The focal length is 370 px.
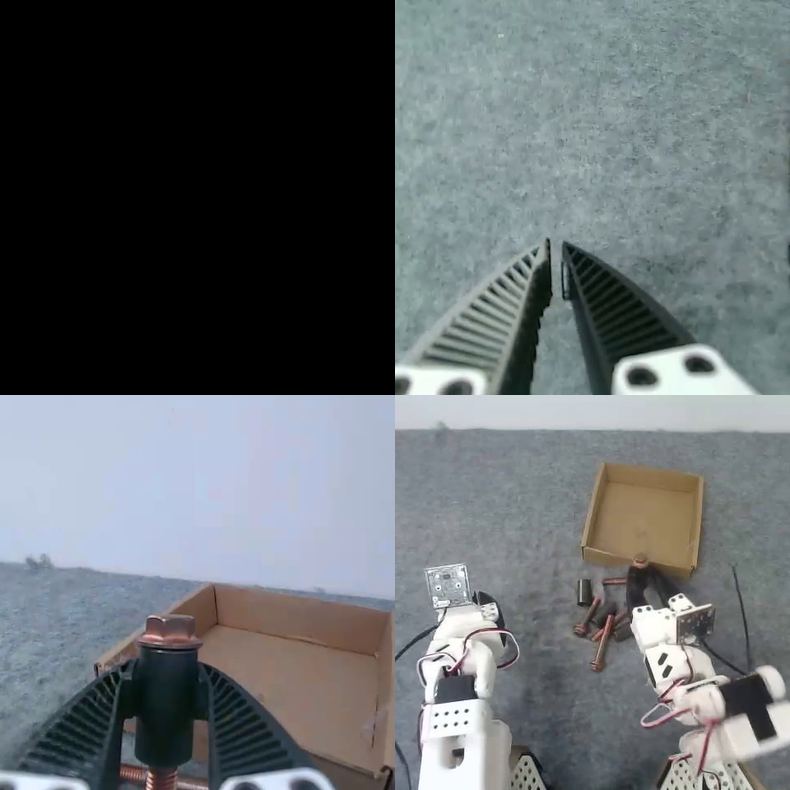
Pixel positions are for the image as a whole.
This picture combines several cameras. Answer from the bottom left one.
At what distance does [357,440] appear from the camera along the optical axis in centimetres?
39.1

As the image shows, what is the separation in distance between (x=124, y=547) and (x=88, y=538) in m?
0.06

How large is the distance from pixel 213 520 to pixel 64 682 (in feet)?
0.89

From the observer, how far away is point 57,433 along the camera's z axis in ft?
1.56

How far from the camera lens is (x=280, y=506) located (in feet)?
1.44

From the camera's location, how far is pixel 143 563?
519 millimetres

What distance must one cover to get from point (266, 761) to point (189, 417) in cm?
42.0

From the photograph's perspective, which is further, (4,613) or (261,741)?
(4,613)

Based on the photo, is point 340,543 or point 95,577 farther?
point 95,577

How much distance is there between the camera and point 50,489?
51.1cm

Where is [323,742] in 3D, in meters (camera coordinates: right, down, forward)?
(0.077, 0.092, 0.230)

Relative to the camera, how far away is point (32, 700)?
26.6cm

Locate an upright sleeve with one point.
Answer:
(164, 711)

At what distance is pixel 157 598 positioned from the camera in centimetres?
44.6

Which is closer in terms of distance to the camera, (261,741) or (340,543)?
(261,741)

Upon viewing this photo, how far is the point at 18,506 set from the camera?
0.54 meters

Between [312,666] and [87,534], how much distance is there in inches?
14.23

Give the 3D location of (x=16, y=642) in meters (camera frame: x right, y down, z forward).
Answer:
(-0.169, 0.047, 0.345)
